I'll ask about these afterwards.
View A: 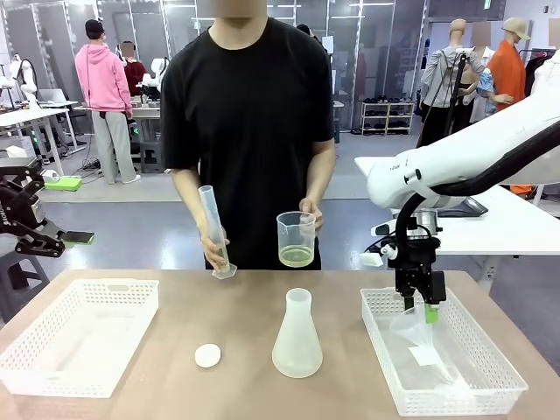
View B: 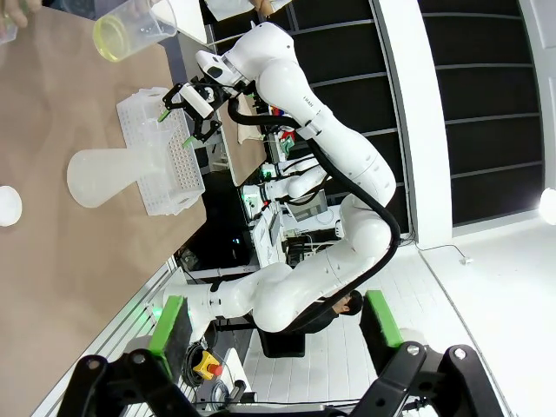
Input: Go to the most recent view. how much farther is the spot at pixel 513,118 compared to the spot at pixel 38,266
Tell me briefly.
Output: It's 3.75 m deeper.
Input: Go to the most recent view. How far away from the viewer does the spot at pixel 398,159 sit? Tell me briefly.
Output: Looks like 4.85 m.
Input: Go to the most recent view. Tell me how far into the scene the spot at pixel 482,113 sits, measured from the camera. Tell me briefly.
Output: The depth is 4.18 m.
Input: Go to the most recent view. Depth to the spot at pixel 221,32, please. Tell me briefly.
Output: Its depth is about 4.28 m.
